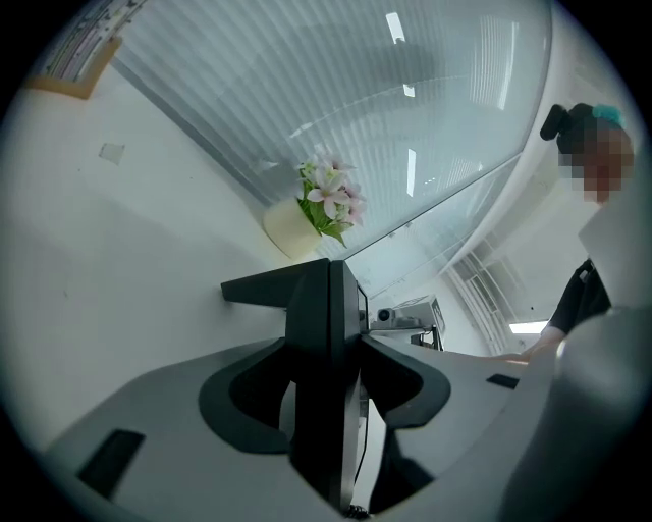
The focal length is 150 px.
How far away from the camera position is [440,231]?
0.962 metres

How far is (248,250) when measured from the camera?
195 millimetres

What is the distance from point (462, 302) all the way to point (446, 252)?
208.3 centimetres

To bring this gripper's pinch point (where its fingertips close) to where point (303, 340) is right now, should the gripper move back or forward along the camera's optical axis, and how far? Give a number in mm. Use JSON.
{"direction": "back", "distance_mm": 21}

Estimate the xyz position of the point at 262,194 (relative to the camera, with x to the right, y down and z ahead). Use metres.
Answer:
(-0.153, -0.162, 0.335)

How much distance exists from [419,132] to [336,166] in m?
0.313

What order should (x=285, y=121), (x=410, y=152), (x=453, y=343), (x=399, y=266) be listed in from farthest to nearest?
(x=453, y=343)
(x=399, y=266)
(x=410, y=152)
(x=285, y=121)

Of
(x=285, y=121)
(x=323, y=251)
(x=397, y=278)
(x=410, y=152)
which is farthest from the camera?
(x=397, y=278)

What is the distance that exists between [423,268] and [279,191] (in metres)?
1.946

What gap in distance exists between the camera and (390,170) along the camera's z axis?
40.9cm

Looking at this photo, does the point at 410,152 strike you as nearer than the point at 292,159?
No

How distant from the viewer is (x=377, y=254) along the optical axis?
2.685 ft

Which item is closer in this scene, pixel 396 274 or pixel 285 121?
pixel 285 121

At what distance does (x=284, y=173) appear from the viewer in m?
0.316

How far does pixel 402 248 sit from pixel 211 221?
96.0cm

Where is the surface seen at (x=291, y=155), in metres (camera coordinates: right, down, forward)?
(-0.074, -0.228, 0.287)

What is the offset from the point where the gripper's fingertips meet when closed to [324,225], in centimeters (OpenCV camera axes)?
(-1.2, -12.6, 19.3)

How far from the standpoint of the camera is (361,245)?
0.681m

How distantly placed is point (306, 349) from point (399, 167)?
1.744 feet

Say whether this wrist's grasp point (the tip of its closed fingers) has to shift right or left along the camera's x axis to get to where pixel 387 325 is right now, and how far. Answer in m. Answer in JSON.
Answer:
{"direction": "right", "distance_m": 0.087}

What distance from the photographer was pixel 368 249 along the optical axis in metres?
0.725

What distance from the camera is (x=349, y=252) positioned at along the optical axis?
27.29 inches

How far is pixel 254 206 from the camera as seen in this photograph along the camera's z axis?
27.7cm

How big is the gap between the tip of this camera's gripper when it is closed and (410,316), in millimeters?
152

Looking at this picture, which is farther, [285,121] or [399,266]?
[399,266]

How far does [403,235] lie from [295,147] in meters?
0.674

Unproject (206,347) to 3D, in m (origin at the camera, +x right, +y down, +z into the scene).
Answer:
(-0.084, 0.060, 0.083)
